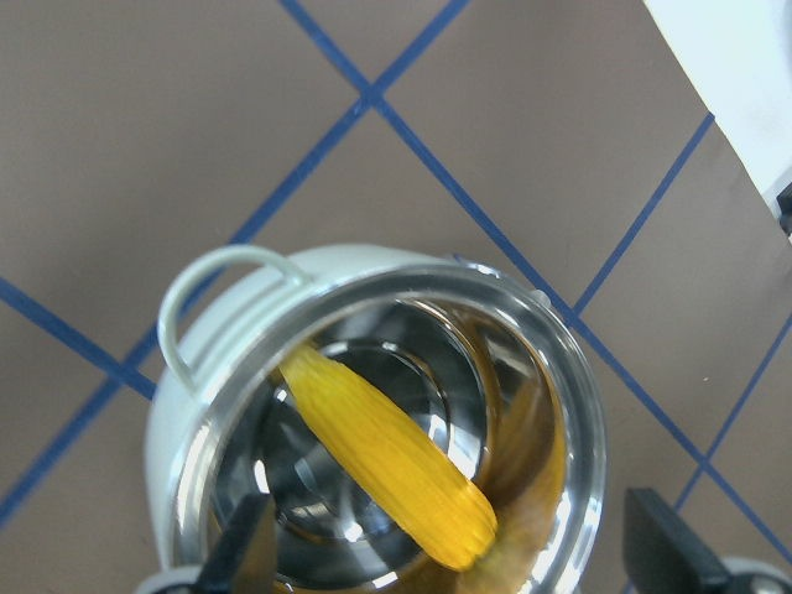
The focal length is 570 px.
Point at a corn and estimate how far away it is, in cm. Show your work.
Position in the image: (378, 444)
Endpoints: (358, 482), (417, 425)
Apparent size = √((417 − 358)² + (482 − 425)²) = 82 px
Real size ≈ 4.6 cm
Distance from the camera = focal length × real size ÷ apparent size = 570 × 4.6 ÷ 82 = 32.0 cm
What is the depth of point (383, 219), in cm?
39.8
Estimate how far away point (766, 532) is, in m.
0.623
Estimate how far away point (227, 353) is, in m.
0.244
